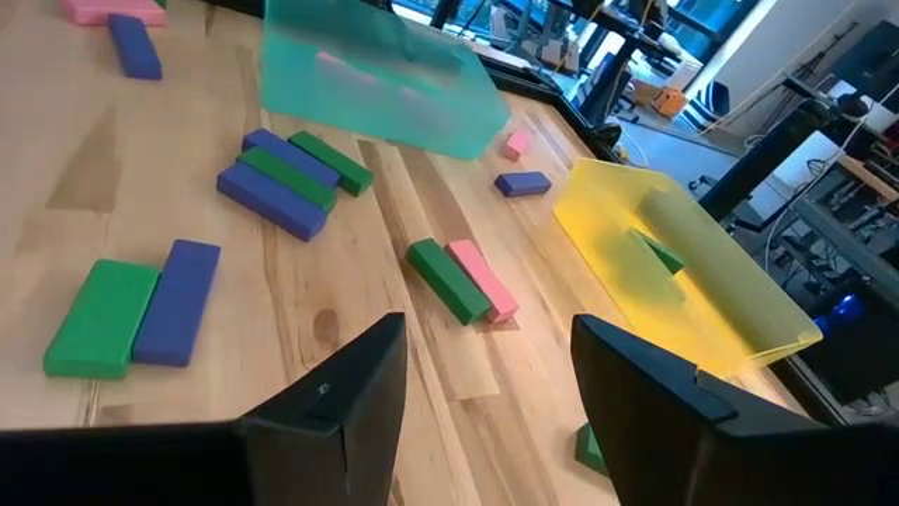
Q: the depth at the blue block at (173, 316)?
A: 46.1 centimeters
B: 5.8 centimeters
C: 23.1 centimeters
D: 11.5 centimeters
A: C
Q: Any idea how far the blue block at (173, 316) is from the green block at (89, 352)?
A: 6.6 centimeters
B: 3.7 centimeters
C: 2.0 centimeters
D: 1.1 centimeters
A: B
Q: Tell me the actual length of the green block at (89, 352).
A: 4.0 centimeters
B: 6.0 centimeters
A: B
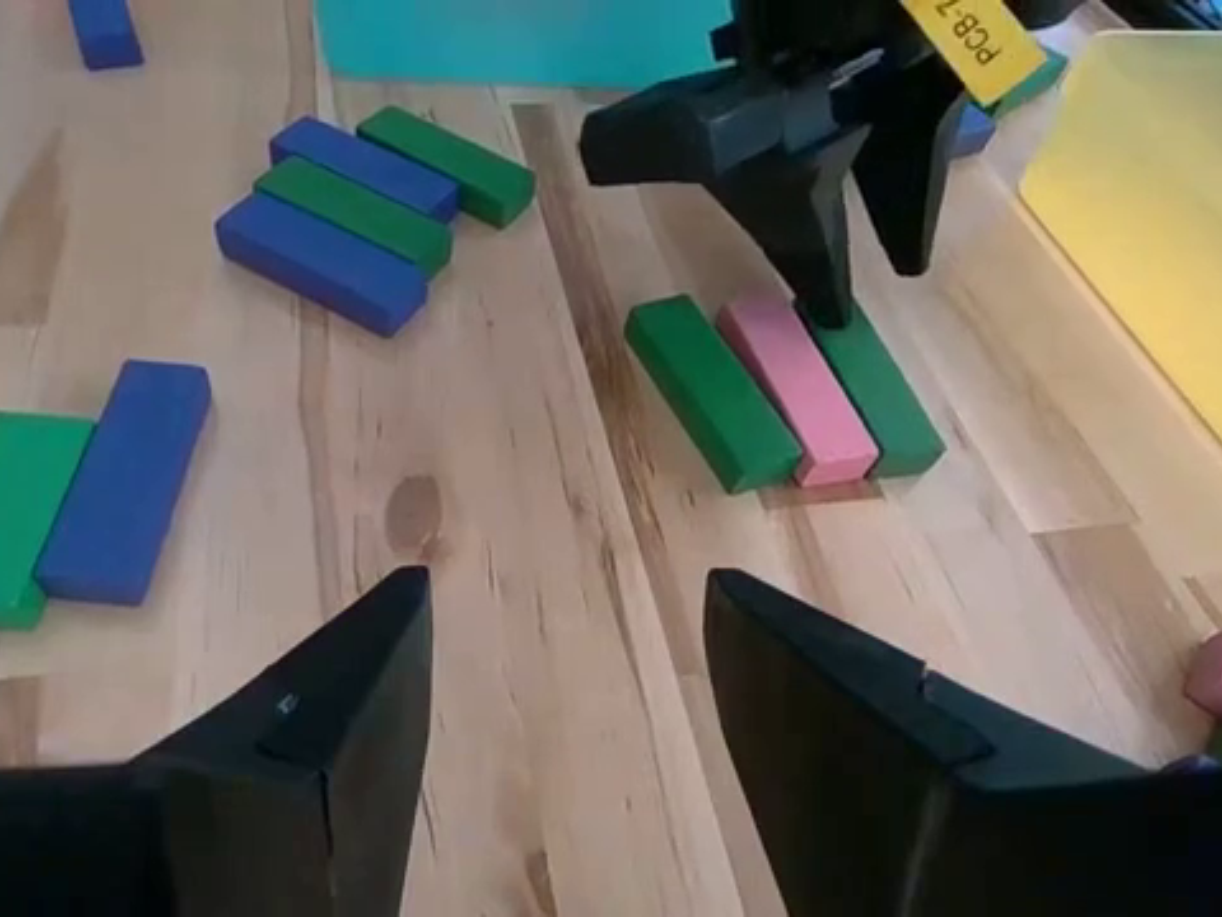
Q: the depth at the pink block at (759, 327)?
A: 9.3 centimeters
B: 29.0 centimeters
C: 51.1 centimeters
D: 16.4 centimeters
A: B
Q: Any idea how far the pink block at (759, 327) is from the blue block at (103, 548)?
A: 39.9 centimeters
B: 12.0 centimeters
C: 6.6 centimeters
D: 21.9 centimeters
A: D
